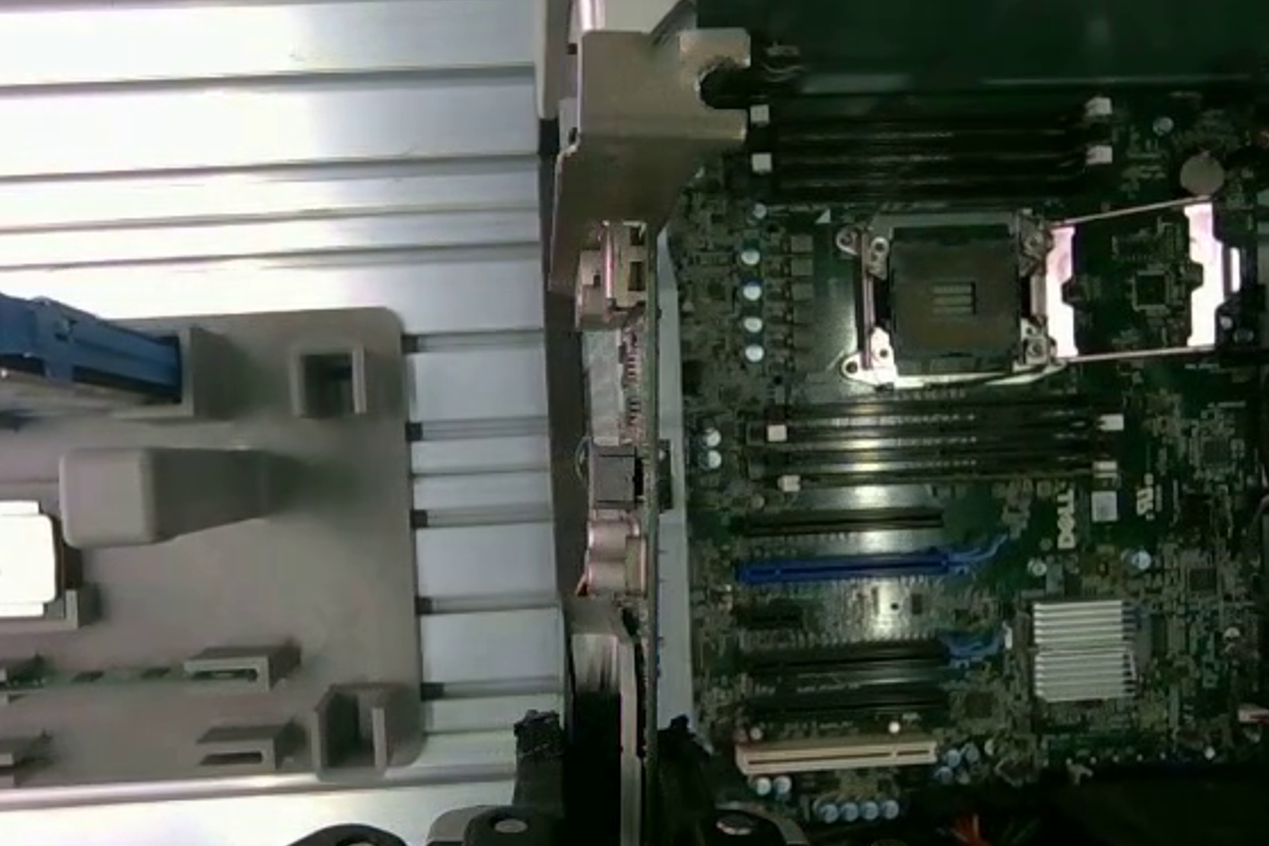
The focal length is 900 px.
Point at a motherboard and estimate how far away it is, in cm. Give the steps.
Pixel: (969, 326)
Endpoints: (965, 105), (965, 783)
Size in pixels = 783 - 105 = 678 px
True size ≈ 29.9 cm
Distance from the camera = focal length * true size / size in pixels = 900 * 29.9 / 678 = 39.7 cm
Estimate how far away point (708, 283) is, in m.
0.391
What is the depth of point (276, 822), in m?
0.412
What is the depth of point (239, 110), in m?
0.403
